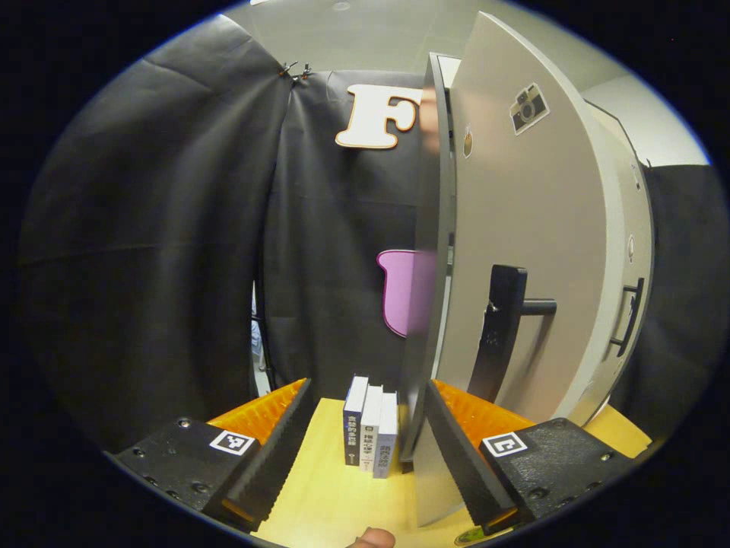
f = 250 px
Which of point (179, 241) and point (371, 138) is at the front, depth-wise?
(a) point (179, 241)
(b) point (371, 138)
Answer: a
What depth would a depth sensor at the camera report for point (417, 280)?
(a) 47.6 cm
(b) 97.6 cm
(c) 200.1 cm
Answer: a
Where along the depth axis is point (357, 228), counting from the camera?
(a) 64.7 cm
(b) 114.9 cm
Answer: a
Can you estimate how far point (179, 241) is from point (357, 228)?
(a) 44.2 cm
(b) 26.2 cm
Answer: a
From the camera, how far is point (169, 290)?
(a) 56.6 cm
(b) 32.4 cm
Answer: b
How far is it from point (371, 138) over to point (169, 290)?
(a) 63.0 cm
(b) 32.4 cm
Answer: a
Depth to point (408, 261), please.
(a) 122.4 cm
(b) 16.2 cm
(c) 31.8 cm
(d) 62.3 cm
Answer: d
